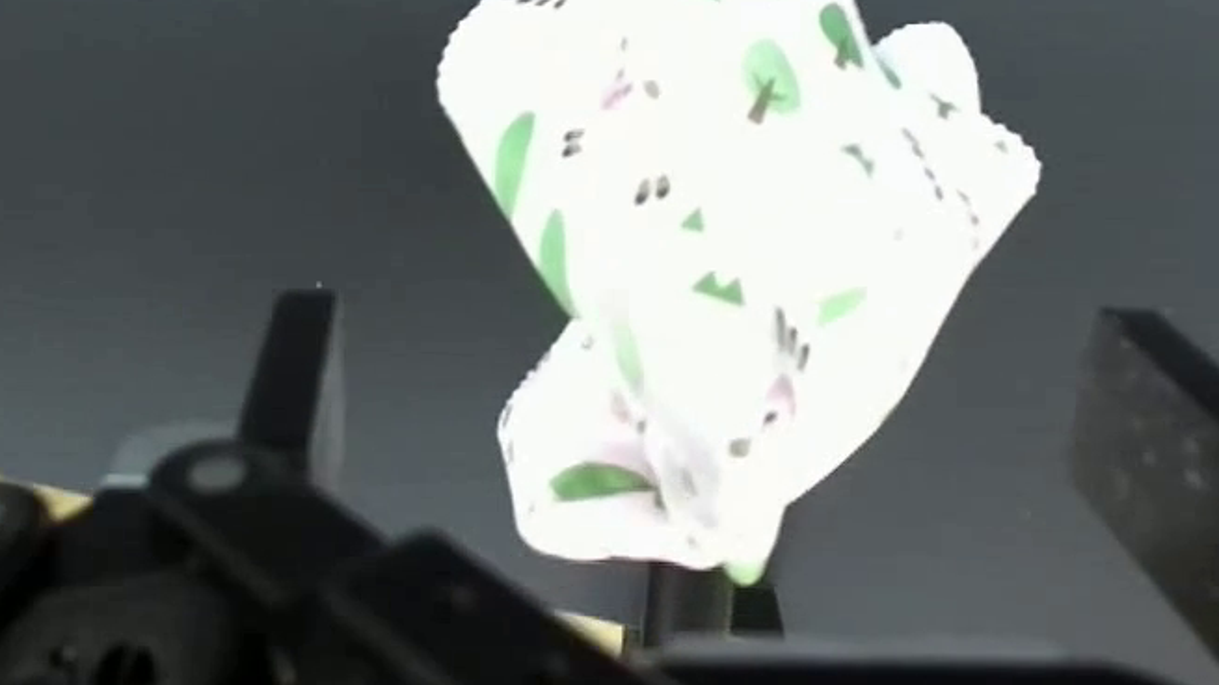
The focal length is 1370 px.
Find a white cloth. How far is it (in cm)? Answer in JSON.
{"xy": [752, 168], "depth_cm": 20.1}
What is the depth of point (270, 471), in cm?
11.5
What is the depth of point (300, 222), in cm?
52.3
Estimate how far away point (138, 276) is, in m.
0.54
